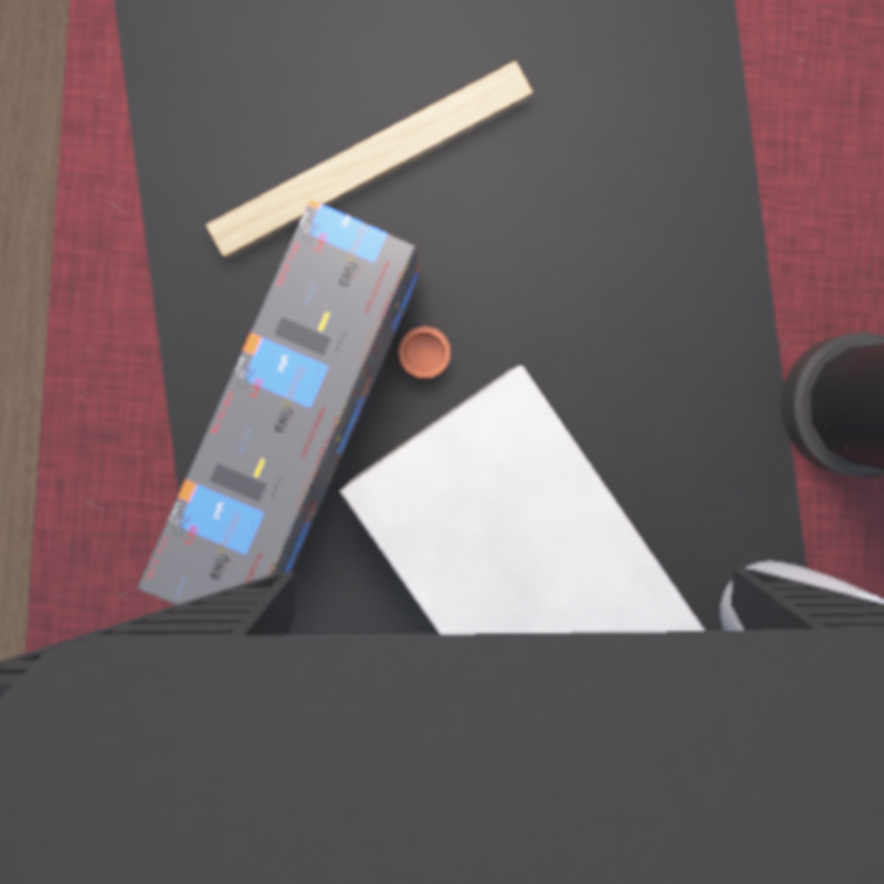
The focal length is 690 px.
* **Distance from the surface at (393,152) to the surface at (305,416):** 178 mm
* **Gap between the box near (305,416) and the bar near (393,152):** 19 mm
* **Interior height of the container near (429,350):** 12 mm
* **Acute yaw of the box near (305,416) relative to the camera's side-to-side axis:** 67°
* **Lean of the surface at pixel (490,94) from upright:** 90°
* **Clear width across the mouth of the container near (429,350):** 24 mm
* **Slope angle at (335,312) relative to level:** 0°
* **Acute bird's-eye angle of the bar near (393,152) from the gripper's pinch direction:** 29°
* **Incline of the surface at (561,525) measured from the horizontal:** 0°
